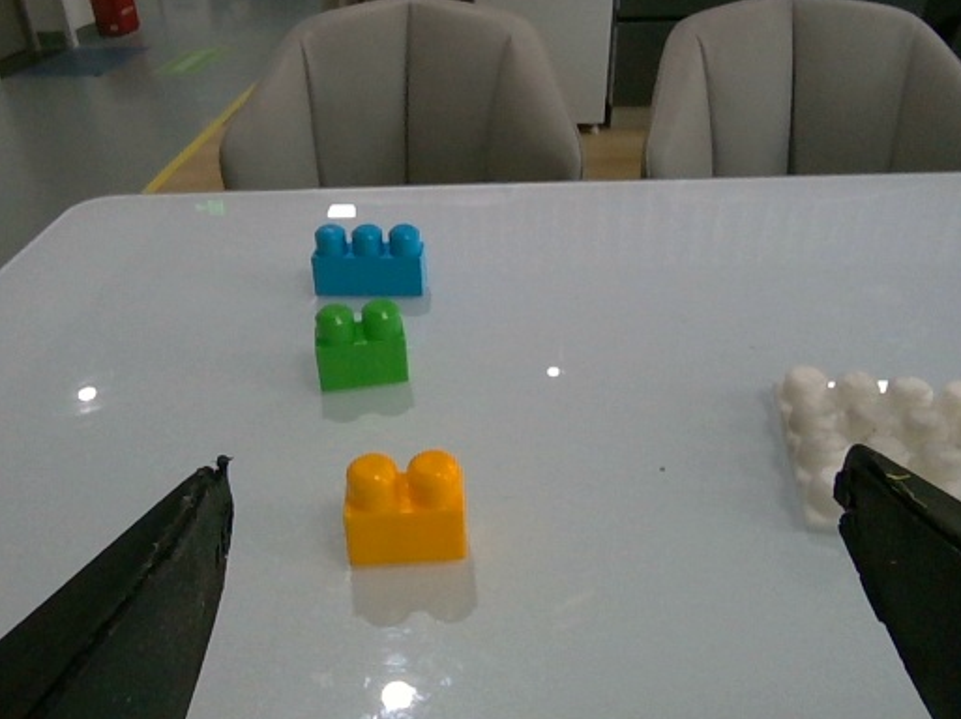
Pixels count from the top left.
Edge to edge, the yellow block spans 2.5 inches.
From where the picture was taken, the yellow block is about 15.2 inches away.
